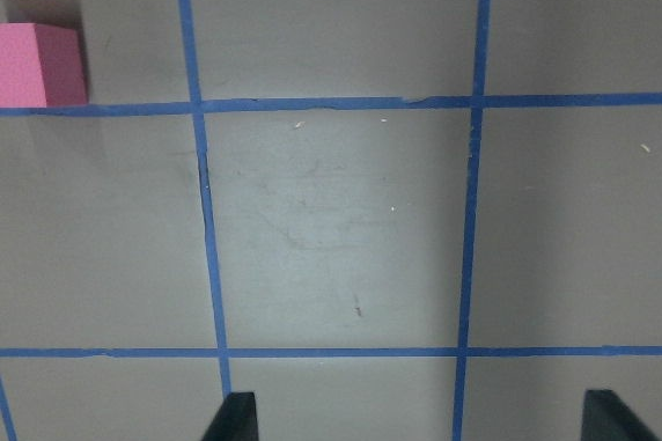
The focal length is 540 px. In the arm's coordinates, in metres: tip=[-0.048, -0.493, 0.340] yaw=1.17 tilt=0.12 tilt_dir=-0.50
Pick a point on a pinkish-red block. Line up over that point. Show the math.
Pinkish-red block: at (42, 65)
Going straight down, the gripper lands at: (405, 189)
Error right in the picture ≈ -0.270 m
Error up in the picture ≈ 0.108 m
Picture right, in the arm's axes = (cos(yaw), sin(yaw)) = (cos(1.17), sin(1.17)) = (0.390, 0.921)
Picture up, in the arm's axes = (-sin(yaw), cos(yaw)) = (-0.921, 0.390)
Move = error right · picture right + error up · picture up = -0.270 · (0.390, 0.921) + 0.108 · (-0.921, 0.390) = (-0.205, -0.207) m
Goal = tip + move = (-0.048, -0.493) + (-0.205, -0.207) = (-0.253, -0.700) m
Length of the move = √((-0.205)² + (-0.207)²) = 0.291 m
Already lined up (within 0.02 m)? 0.291 ≥ 0.02, so no
